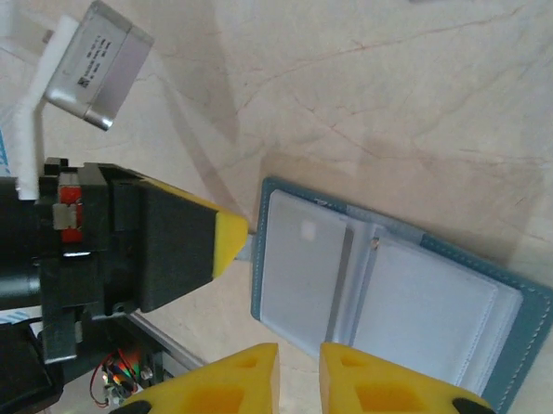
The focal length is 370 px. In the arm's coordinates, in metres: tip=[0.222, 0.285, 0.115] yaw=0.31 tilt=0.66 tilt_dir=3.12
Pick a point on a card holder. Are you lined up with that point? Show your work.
Card holder: at (400, 297)
Where the gripper would land if lowered vertically: (413, 263)
Offset right in the picture ~ -0.005 m
Offset up in the picture ~ -0.018 m
Picture right, in the arm's axes = (cos(yaw), sin(yaw)) = (cos(0.31), sin(0.31)) = (0.952, 0.305)
Picture up, in the arm's axes = (-sin(yaw), cos(yaw)) = (-0.305, 0.952)
Move = offset right * picture right + offset up * picture up = -0.005 * (0.952, 0.305) + (-0.018) * (-0.305, 0.952) = (0.001, -0.019) m
Goal = tip + move = (0.222, 0.285) + (0.001, -0.019) = (0.223, 0.266) m
Distance to move = sqrt(0.001**2 + (-0.019)**2) = 0.019 m
Lined up (within 0.02 m)? 0.019 < 0.02, so yes
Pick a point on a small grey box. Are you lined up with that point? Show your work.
Small grey box: at (100, 63)
Where the gripper would land if lowered vertically: (413, 263)
Offset right in the picture ~ -0.102 m
Offset up in the picture ~ 0.083 m
Picture right, in the arm's axes = (cos(yaw), sin(yaw)) = (cos(0.31), sin(0.31)) = (0.952, 0.305)
Picture up, in the arm's axes = (-sin(yaw), cos(yaw)) = (-0.305, 0.952)
Move = offset right * picture right + offset up * picture up = -0.102 * (0.952, 0.305) + 0.083 * (-0.305, 0.952) = (-0.122, 0.048) m
Goal = tip + move = (0.222, 0.285) + (-0.122, 0.048) = (0.100, 0.333) m
Distance to move = sqrt((-0.122)**2 + 0.048**2) = 0.131 m
Lined up (within 0.02 m)? 0.131 >= 0.02, so no
